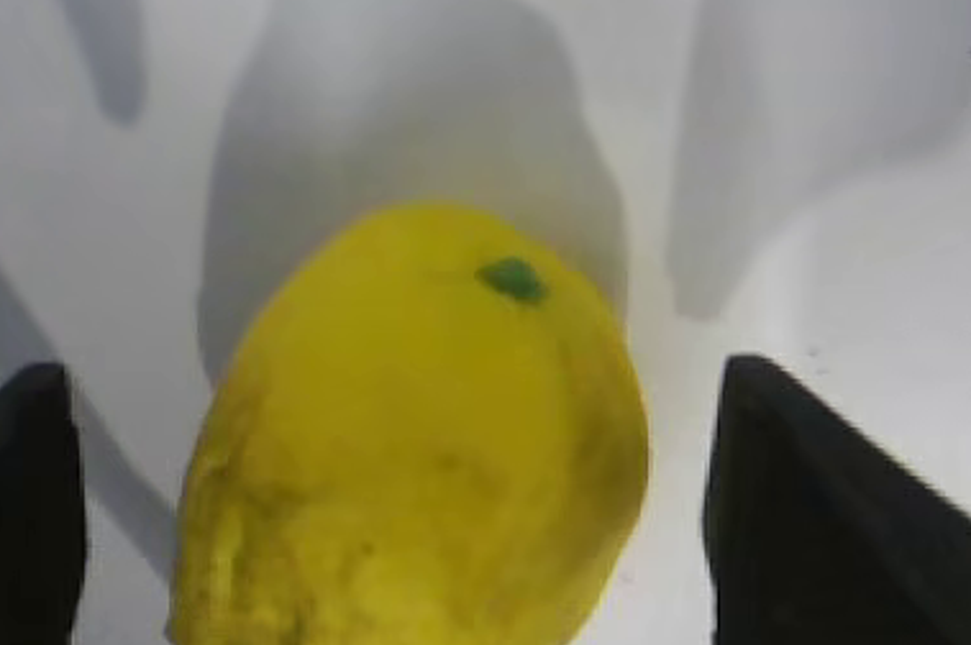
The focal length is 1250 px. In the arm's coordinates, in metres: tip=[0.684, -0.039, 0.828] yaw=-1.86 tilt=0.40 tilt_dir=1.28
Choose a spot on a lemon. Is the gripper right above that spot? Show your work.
Lemon: pixel (408, 515)
Going straight down, the gripper lands at: (385, 446)
Gap right in the picture ≈ 0.004 m
Gap up in the picture ≈ -0.004 m
Picture right, in the arm's axes = (cos(yaw), sin(yaw)) = (cos(-1.86), sin(-1.86)) = (-0.285, -0.958)
Picture up, in the arm's axes = (-sin(yaw), cos(yaw)) = (0.958, -0.285)
Move = gap right × picture right + gap up × picture up = 0.004 × (-0.285, -0.958) + (-0.004) × (0.958, -0.285) = (-0.005, -0.003) m
New position = tip + move = (0.684, -0.039) + (-0.005, -0.003) = (0.679, -0.042) m
Distance to move = √((-0.005)² + (-0.003)²) = 0.006 m
Lined up (within 0.02 m)? 0.006 < 0.02, so yes
